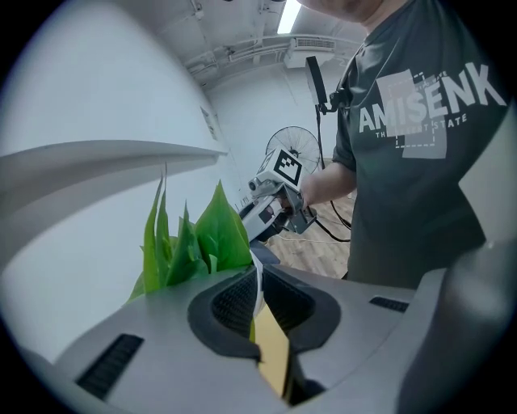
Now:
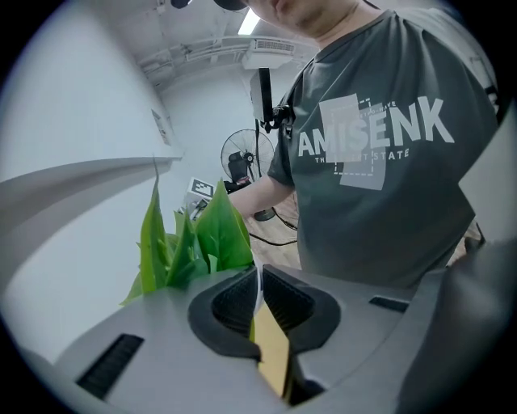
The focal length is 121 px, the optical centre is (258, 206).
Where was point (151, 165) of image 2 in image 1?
[198, 157]
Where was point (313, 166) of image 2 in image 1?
[375, 141]
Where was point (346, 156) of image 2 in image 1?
[407, 128]
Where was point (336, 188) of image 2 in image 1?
[398, 162]
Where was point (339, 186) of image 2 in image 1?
[402, 159]
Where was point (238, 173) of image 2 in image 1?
hidden
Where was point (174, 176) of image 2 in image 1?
[219, 170]
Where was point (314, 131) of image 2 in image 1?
[374, 106]
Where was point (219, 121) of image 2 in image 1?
[264, 119]
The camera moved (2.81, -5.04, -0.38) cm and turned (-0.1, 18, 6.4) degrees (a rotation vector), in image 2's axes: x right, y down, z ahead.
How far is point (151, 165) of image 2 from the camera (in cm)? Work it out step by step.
In image 1: (198, 157)
Lens distortion: too large to triangulate
Depth ~ 103.4 cm
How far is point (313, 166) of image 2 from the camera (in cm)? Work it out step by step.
In image 1: (375, 141)
Lens distortion: too large to triangulate
Depth ~ 17.6 cm
